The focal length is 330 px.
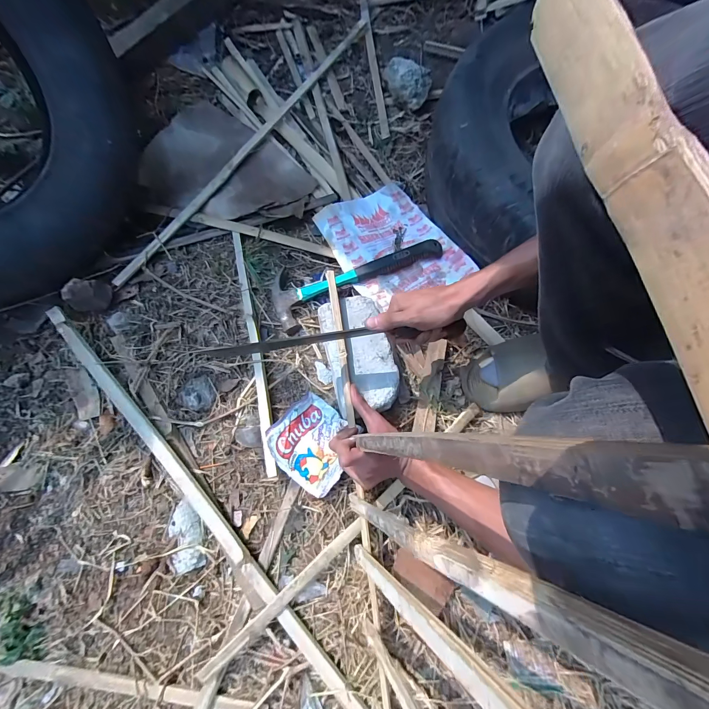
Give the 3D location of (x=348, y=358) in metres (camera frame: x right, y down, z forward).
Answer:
(-0.009, 0.006, 0.504)

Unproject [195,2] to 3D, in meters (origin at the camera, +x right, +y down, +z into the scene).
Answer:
(-0.354, -0.783, 0.724)

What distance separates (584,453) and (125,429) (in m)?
0.612

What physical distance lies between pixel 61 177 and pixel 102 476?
479mm

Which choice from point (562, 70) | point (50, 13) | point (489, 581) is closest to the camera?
point (562, 70)

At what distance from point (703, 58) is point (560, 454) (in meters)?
0.199

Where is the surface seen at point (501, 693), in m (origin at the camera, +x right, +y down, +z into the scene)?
(0.067, 0.156, 0.150)

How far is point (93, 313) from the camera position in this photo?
59.9 centimetres

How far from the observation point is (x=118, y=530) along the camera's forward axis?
47.1cm

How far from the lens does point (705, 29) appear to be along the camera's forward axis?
15.7 cm

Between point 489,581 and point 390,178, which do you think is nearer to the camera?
point 489,581

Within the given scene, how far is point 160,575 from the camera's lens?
0.451 m

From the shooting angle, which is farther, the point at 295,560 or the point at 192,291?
the point at 192,291

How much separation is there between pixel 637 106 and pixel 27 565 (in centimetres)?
73.8

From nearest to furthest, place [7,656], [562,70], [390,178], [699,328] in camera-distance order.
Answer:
1. [699,328]
2. [562,70]
3. [7,656]
4. [390,178]

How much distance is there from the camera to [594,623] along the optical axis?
0.106 meters

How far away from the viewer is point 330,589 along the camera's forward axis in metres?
0.446

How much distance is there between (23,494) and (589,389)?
0.717m

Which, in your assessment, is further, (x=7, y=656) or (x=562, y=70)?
(x=7, y=656)

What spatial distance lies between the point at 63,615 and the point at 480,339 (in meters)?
0.741

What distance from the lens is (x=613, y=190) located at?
0.322 ft

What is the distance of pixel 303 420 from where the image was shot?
1.723ft

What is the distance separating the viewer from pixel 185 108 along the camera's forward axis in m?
0.756
